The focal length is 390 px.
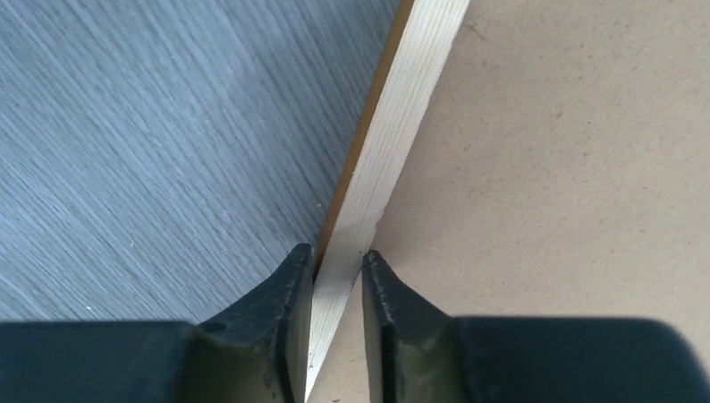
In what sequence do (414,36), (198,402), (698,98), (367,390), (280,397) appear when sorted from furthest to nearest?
(367,390), (698,98), (414,36), (280,397), (198,402)

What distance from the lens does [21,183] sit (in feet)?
0.436

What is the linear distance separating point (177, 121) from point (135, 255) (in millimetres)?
59

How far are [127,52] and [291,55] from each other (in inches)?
2.02

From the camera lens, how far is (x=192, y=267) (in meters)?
0.155

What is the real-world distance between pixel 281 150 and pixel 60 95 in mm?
73

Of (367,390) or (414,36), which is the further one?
(367,390)

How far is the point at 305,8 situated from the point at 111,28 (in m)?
0.060

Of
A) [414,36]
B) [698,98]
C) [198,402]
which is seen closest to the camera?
[198,402]

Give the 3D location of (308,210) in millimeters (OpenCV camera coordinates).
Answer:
(-18, 3, 149)

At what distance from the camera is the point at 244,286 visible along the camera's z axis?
161mm

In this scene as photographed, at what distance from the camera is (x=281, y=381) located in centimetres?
7.7

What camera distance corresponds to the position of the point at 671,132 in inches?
5.60

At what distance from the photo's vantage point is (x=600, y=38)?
0.126m

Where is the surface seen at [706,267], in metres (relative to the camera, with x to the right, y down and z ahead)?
(0.156, 0.029, 0.173)

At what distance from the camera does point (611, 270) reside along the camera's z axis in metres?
0.168

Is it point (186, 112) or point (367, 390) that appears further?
point (367, 390)

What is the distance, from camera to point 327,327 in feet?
0.531

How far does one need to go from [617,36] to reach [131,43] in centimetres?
15.4

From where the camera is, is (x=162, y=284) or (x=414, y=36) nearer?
(x=414, y=36)

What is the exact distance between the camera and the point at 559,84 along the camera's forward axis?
0.131 metres

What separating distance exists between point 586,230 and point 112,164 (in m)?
0.183

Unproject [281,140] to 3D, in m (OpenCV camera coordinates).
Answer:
(-0.026, -0.022, 0.137)
